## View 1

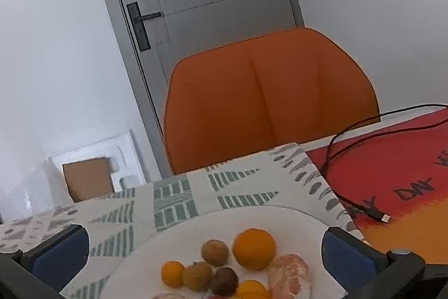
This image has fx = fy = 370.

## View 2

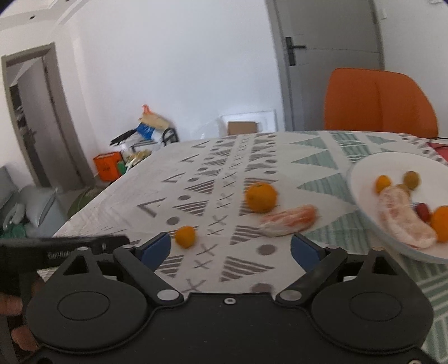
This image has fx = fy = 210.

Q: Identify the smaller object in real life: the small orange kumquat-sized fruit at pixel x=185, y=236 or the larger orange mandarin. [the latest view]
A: The small orange kumquat-sized fruit.
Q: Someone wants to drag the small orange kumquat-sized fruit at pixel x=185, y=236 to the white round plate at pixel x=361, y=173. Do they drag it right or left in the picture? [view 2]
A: Right.
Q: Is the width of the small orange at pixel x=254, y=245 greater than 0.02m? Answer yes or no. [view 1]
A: Yes.
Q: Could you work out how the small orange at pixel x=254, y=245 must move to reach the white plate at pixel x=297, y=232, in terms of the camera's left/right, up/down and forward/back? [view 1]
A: Right: 0.04m; up: 0.01m; forward: 0.01m.
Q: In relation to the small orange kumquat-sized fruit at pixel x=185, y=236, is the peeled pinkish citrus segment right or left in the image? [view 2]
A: Right.
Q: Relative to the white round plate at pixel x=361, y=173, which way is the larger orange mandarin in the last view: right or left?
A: Left.
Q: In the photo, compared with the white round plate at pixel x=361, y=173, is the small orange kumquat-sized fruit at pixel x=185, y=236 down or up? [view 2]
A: Down.
